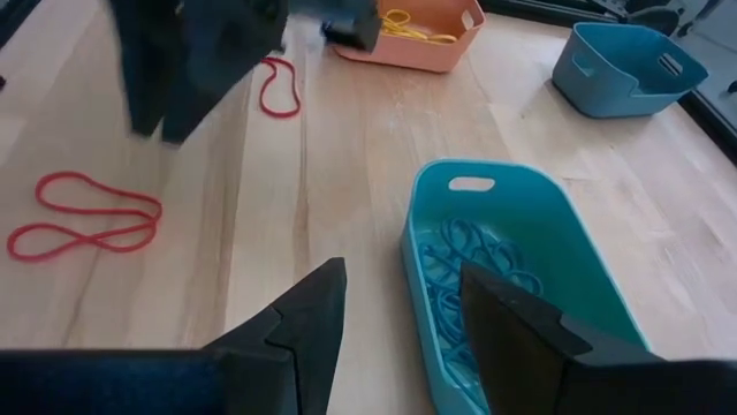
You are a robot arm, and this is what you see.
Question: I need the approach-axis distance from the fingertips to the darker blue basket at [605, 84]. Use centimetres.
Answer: 30.9 cm

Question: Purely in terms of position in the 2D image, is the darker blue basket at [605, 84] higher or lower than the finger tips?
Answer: higher

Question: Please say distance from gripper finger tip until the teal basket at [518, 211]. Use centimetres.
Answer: 17.9 cm

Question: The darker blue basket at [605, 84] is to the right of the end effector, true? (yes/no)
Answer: yes

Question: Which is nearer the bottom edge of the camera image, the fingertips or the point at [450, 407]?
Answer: the point at [450, 407]

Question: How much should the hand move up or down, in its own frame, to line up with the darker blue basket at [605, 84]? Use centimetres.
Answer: 4.3 cm up

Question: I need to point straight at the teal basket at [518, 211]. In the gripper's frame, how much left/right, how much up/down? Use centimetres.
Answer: 9.4 cm right, 3.6 cm down

